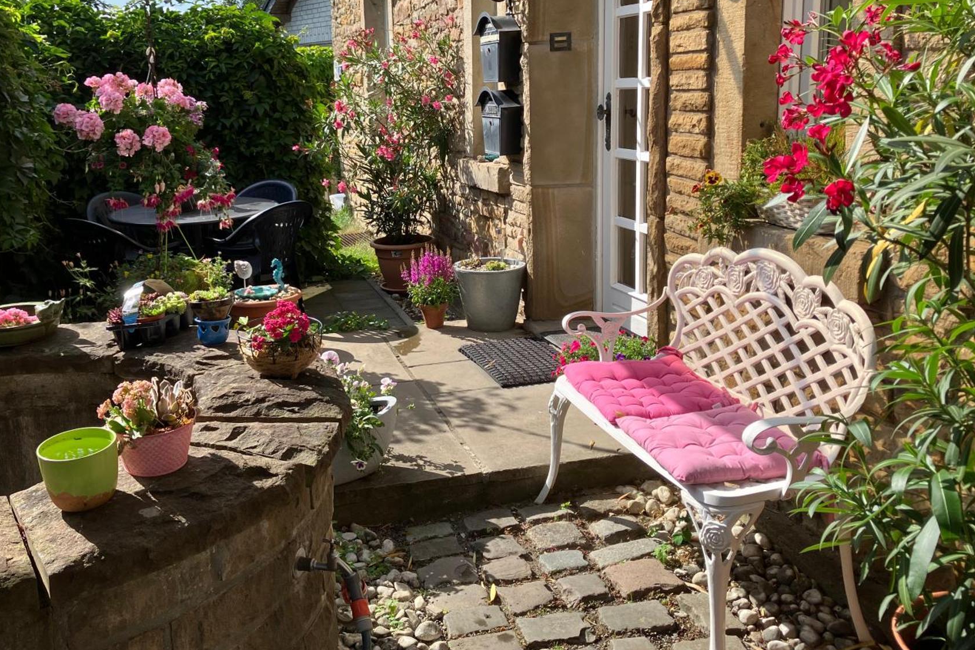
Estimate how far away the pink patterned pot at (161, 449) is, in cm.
203.1
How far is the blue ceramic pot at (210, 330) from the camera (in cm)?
315.4
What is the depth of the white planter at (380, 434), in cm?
350.4
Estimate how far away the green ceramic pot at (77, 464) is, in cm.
184.7
